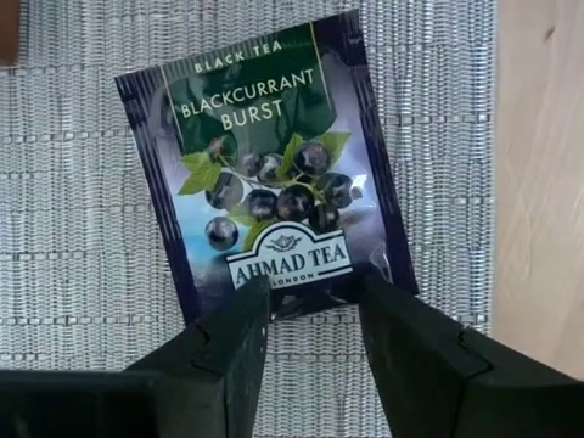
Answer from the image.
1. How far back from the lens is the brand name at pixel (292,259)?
107 mm
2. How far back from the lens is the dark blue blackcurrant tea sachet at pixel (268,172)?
105 mm
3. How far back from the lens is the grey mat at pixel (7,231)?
115 mm
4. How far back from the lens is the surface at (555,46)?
116 mm
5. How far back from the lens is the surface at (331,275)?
107 mm
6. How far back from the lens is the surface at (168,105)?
104 mm
